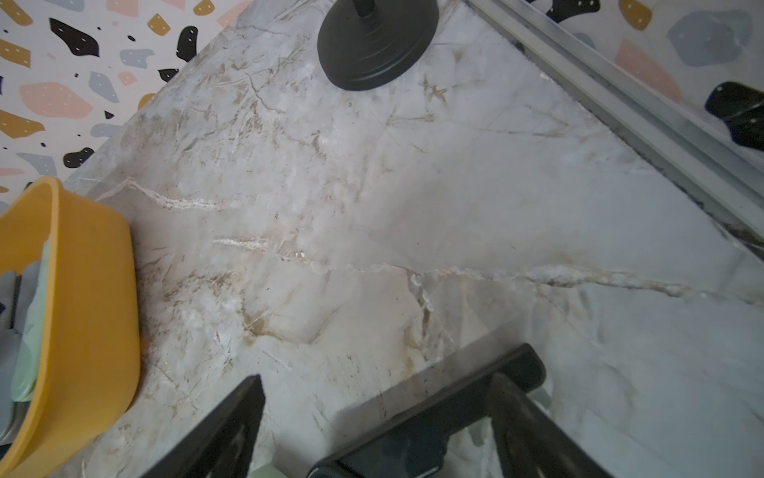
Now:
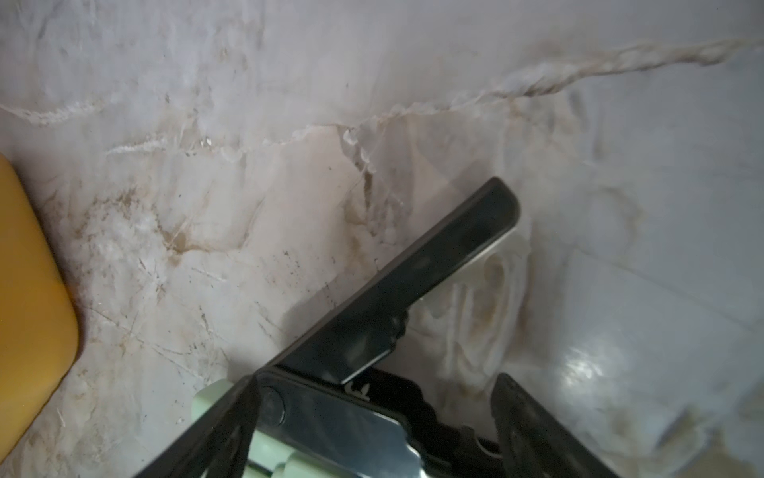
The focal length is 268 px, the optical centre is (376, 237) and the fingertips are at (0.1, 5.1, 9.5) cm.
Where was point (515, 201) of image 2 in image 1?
[542, 366]
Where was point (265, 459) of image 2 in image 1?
out of view
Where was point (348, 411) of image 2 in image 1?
out of view
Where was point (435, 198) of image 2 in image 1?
[478, 342]
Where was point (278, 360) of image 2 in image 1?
[336, 457]
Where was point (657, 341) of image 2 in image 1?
out of view
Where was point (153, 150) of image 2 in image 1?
[254, 249]
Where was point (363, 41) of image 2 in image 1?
[433, 217]
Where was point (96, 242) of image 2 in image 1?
[181, 308]
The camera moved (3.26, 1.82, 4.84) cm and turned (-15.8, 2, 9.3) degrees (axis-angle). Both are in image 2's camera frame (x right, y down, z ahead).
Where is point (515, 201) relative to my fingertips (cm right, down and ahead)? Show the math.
Same point in image 1: (542, 366)
Lens distortion: small, but non-square pixels can throw off triangulation
Depth by eye: about 8.8 cm
Right of the camera = (x - centre x) * depth / focal length = (515 - 376) * 8.8 / 268 = 4.6 cm
Down from the camera = (y - centre y) * depth / focal length = (201 - 237) * 8.8 / 268 = -1.2 cm
From the fingertips = (right, down, depth) - fingertips = (4.6, -1.2, 8.8) - (0.1, 5.1, 9.5) = (4.5, -6.3, -0.7) cm
If I closed now, would that point be between the fingertips? no
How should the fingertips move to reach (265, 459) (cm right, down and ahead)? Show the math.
Same point in image 1: out of view, so can't triangulate
Depth by eye: about 12.2 cm
Right of the camera: about -5.1 cm
Down from the camera: about 9.5 cm
From the fingertips = (right, down, depth) - fingertips = (-5.1, 9.5, 12.2) - (0.1, 5.1, 9.5) = (-5.2, 4.4, 2.7) cm
If I closed now, would that point be between the fingertips? no
